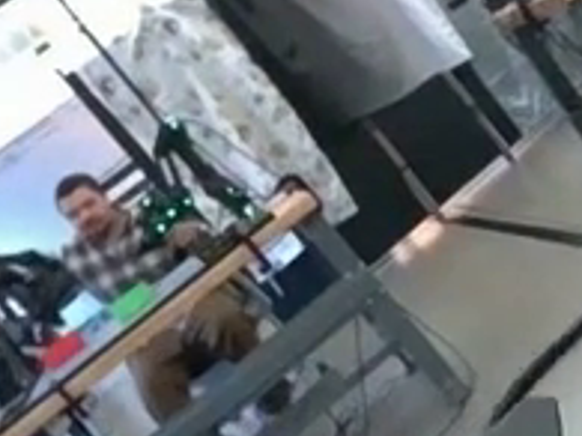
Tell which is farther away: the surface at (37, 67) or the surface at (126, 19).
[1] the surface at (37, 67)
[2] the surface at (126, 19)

[2] the surface at (126, 19)

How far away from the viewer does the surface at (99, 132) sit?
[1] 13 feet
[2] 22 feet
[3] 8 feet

[1] 13 feet

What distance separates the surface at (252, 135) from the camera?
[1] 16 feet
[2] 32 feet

[1] 16 feet

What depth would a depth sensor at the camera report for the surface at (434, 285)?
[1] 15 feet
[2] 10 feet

[1] 15 feet

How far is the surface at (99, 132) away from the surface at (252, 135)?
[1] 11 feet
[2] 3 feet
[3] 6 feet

[2] 3 feet

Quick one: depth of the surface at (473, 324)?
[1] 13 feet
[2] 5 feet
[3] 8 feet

[1] 13 feet

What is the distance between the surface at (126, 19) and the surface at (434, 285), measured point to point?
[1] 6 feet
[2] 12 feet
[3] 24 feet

[1] 6 feet

